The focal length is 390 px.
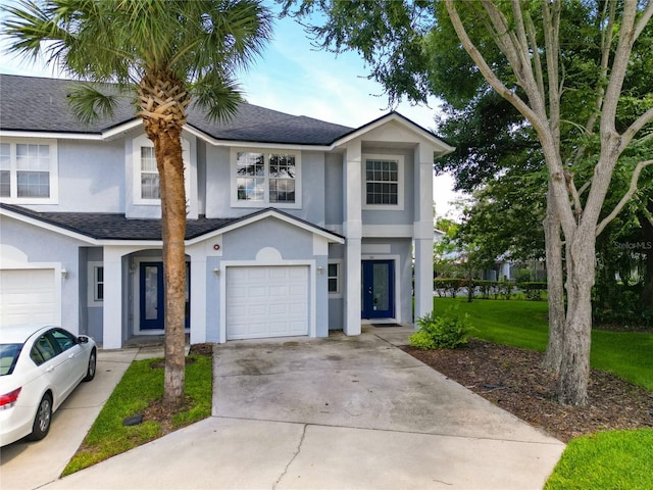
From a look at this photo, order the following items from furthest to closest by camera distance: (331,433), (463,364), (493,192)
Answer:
(493,192)
(463,364)
(331,433)

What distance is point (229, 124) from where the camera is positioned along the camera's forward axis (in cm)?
1409

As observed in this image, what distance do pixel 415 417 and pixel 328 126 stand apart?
38.9 feet

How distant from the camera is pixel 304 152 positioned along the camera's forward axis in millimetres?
13461

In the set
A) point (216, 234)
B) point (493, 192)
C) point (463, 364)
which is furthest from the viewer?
point (493, 192)

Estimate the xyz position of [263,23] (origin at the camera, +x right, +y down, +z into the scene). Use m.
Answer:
(-1.18, -4.14, 7.39)

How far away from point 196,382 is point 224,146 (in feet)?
25.2

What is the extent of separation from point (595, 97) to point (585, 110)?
0.86 metres

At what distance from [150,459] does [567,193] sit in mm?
8104

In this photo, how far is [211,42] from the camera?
6707 millimetres

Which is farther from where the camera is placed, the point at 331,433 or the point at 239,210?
the point at 239,210

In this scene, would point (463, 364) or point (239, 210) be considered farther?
point (239, 210)

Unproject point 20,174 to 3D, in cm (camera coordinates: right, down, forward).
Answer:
(-924, -214, 1191)

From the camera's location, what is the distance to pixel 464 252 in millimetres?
27484

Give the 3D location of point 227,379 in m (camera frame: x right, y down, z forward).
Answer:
(-2.11, 2.85, 8.38)

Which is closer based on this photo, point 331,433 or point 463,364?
point 331,433

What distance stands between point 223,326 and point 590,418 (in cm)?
903

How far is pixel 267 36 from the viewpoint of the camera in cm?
770

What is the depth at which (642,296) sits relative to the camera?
16531 millimetres

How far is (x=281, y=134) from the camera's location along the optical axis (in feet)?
44.8

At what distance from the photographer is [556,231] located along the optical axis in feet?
28.6

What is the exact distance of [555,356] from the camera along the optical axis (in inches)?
348

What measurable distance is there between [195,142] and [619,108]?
1196 centimetres
